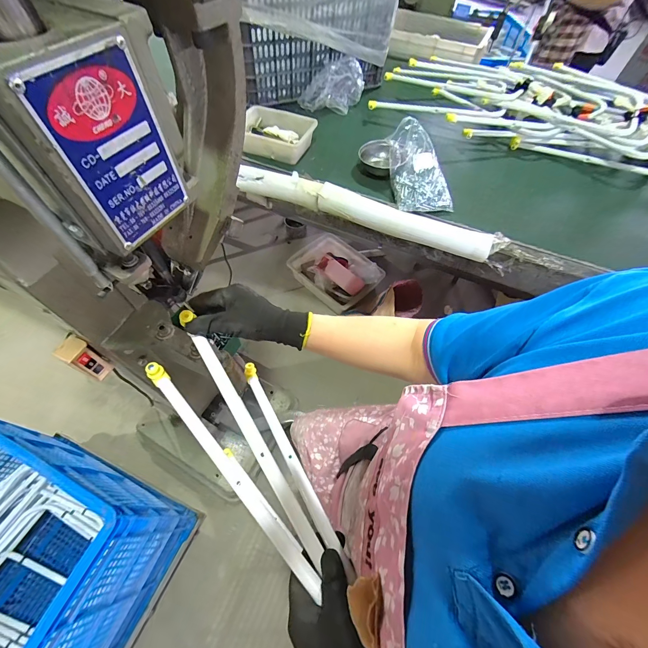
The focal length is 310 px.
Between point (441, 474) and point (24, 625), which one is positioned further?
point (24, 625)

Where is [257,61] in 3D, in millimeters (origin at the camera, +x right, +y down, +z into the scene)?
(-224, -888, 1046)

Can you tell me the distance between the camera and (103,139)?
19.0cm

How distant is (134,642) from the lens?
3.217 feet

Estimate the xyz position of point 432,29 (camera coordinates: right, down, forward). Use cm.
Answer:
(58.9, -159.4, 167.2)

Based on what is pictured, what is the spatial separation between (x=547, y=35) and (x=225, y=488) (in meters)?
2.767

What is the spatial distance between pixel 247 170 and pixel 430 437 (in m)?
0.924

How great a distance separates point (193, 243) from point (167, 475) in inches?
49.40

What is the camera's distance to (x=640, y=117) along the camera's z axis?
3.513 ft

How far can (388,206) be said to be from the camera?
88.8 centimetres

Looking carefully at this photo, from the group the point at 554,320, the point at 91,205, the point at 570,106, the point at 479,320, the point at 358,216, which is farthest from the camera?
the point at 570,106

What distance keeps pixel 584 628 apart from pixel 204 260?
0.375 m

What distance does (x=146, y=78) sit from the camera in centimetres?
19.7

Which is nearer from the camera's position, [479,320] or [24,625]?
[479,320]

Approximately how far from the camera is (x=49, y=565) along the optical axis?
1.002m

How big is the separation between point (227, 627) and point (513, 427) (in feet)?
4.439

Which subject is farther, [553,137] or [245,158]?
[553,137]

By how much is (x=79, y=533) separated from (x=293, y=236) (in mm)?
1812

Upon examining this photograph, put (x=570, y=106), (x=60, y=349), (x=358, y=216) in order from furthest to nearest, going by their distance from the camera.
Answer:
(x=570, y=106) → (x=358, y=216) → (x=60, y=349)

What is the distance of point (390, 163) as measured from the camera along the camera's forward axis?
928 mm

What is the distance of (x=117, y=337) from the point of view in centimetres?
62.3

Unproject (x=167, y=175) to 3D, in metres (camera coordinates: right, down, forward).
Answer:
(-0.122, -0.115, 0.240)

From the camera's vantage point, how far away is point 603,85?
1.252 m
